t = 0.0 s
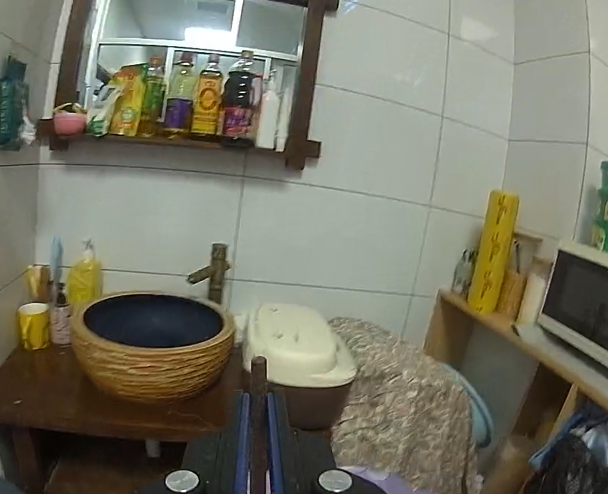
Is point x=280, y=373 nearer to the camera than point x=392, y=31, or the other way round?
point x=280, y=373
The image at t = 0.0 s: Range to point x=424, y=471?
0.862 meters
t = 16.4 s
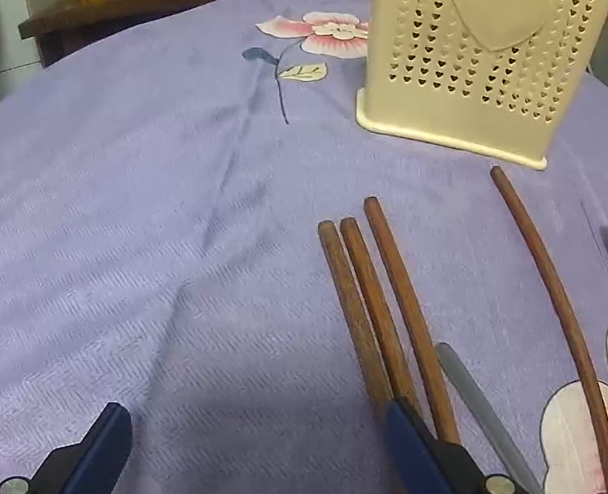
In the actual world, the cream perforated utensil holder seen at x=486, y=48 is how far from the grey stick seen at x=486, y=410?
0.181 meters
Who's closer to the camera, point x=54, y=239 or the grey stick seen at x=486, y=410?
the grey stick seen at x=486, y=410
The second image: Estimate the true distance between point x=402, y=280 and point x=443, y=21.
0.141 meters
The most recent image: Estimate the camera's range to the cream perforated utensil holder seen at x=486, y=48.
0.191 meters
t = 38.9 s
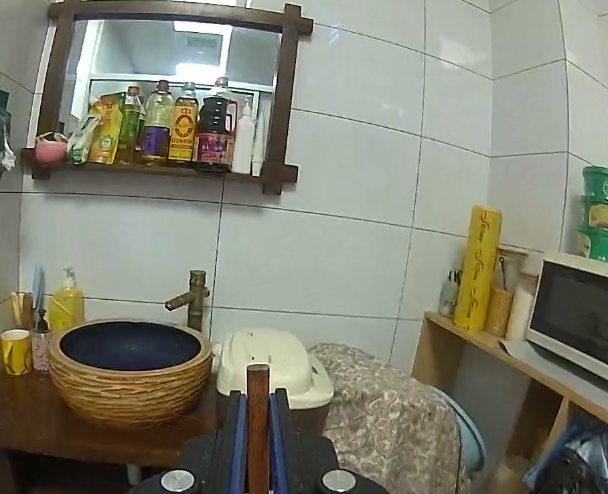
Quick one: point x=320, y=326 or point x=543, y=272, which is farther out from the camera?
point x=320, y=326
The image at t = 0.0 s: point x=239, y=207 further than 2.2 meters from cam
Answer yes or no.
no
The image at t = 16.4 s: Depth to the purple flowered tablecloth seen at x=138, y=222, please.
0.175 meters
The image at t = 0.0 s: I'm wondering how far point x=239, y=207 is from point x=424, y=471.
0.849 meters
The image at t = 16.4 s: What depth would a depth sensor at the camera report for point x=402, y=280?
0.160 meters
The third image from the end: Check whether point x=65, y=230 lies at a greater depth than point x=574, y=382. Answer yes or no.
yes
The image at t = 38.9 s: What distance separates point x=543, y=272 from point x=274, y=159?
0.780 meters
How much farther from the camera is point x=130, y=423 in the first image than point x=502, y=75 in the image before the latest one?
0.490 meters
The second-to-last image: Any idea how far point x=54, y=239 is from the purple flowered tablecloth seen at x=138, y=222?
0.042 meters
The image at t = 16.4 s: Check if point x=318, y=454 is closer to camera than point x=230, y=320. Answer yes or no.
yes
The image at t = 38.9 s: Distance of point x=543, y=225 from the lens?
1.063 meters
